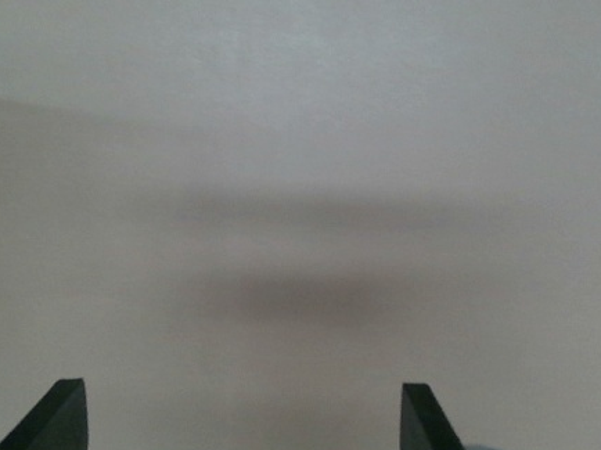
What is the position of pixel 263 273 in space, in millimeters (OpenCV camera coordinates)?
(-35, 46, 512)

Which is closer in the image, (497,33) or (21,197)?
(497,33)

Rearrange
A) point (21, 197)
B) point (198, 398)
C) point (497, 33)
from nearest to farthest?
point (497, 33)
point (21, 197)
point (198, 398)

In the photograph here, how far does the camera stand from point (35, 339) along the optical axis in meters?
0.527

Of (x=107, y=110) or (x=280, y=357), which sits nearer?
(x=107, y=110)

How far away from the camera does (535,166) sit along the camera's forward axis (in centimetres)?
49.1

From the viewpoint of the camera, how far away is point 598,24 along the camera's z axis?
1.527 feet

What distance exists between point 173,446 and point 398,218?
0.323m

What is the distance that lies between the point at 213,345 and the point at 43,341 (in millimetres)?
171

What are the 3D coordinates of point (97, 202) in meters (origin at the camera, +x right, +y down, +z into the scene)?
(-0.192, -0.021, 0.500)

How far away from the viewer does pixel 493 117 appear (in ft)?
1.581

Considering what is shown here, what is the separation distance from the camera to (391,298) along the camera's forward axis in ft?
1.692

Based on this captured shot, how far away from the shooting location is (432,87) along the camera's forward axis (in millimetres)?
477

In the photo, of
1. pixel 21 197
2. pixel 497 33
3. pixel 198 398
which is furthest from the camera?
pixel 198 398

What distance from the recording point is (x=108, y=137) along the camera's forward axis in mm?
488

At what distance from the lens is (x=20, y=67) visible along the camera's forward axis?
0.475m

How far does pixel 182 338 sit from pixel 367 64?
0.313 metres

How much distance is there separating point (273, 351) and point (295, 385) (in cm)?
4.2

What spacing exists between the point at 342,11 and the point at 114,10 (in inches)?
8.02

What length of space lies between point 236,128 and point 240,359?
22.4 centimetres

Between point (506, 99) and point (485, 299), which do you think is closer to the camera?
point (506, 99)

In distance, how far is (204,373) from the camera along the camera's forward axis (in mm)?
533

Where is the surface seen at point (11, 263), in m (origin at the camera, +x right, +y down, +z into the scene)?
(-0.281, 0.038, 0.512)
